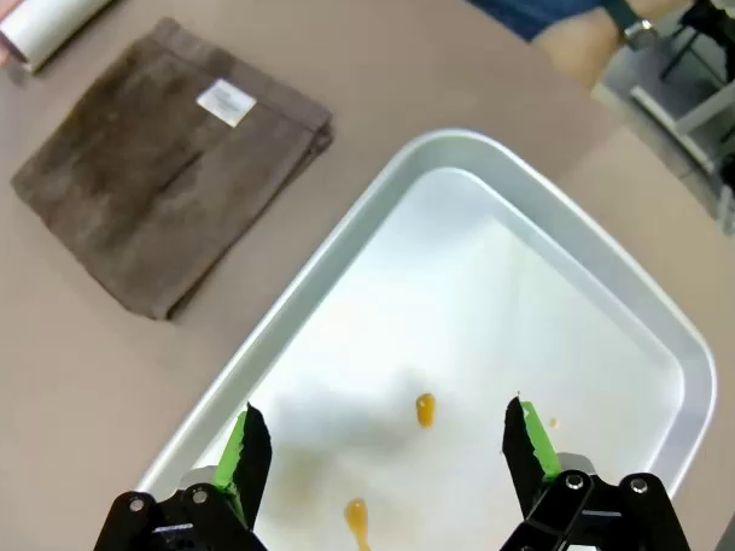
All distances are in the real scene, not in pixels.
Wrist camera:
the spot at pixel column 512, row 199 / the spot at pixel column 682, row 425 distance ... 21.5cm
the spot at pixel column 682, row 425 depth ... 25.7cm
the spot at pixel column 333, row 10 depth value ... 29.1cm
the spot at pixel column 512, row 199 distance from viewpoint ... 27.2cm
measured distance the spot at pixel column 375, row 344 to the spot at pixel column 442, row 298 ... 4.8cm
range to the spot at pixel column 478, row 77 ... 29.5cm
